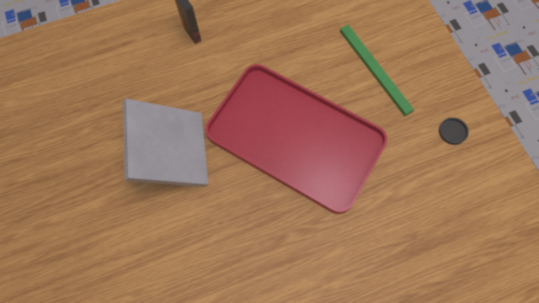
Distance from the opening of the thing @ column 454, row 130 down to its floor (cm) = 0.7
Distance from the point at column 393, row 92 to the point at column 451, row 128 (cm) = 12.9
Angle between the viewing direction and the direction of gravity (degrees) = 21
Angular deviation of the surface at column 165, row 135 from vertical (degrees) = 52
